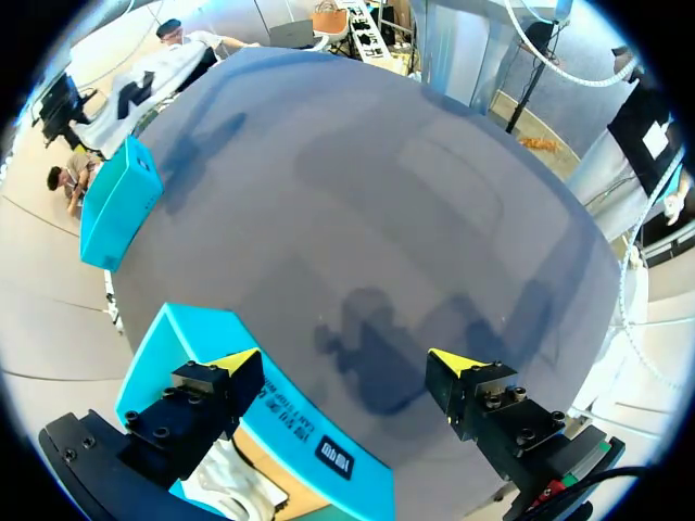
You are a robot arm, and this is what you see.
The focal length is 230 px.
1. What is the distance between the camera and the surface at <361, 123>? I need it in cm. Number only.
39
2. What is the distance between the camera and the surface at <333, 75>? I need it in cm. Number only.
45
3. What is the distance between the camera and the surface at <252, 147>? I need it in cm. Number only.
42
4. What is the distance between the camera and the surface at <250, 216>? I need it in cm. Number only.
37
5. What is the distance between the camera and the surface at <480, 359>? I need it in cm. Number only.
27
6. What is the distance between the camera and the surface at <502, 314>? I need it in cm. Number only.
28
